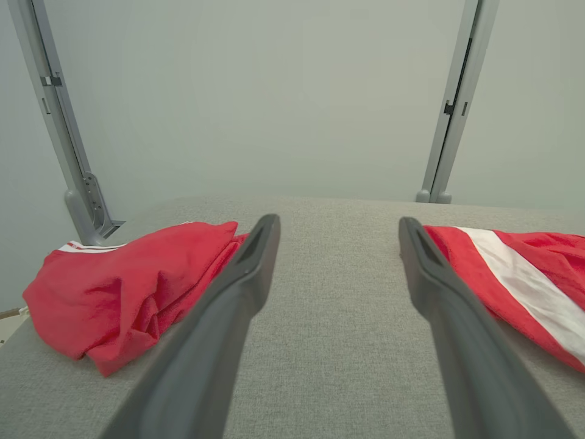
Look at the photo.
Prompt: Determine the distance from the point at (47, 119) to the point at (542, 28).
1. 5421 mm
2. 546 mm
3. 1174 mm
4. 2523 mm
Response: 3

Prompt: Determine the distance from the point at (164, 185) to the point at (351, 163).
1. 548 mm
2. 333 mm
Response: 1

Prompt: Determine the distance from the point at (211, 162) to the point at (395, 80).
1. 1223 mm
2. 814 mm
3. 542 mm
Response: 3

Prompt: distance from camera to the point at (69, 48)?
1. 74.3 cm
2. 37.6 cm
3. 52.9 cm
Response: 1

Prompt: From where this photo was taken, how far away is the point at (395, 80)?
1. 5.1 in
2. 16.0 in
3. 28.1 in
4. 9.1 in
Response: 3

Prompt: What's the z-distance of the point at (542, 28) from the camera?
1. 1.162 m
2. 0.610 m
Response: 2

